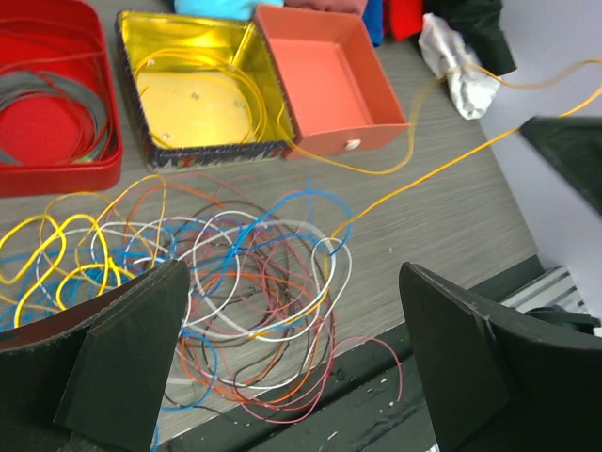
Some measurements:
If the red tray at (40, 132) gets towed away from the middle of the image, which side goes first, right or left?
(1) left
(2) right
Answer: 1
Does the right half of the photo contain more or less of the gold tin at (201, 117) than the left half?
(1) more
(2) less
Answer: 2
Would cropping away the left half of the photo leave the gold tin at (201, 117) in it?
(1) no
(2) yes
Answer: 1
